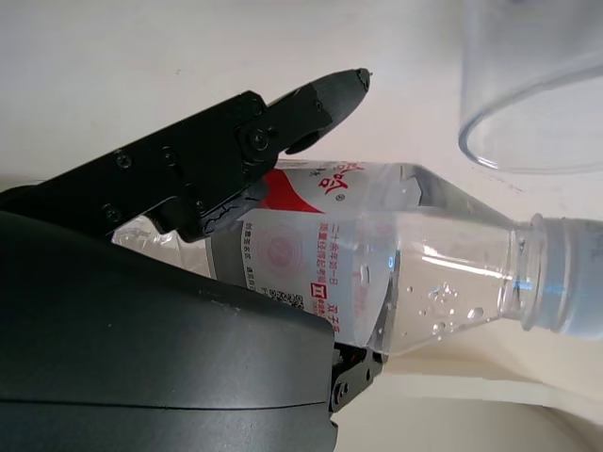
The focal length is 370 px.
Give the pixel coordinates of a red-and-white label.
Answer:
[311, 235]

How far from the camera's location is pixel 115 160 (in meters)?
0.07
